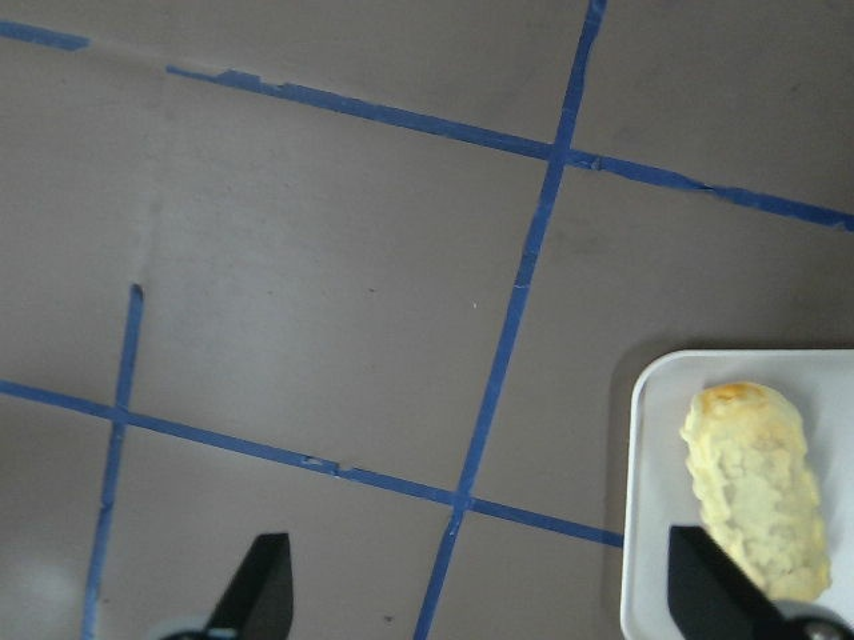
Which lateral direction increases the gripper's distance from the plate at (817, 379)?
=> left
Is the bread located at a straight-line distance of at most 24 in from the gripper's fingertips? Reply YES or NO.
=> YES
gripper goes 21 in forward, fingertips short of the plate at (817, 379)? Reply YES or NO.
=> NO
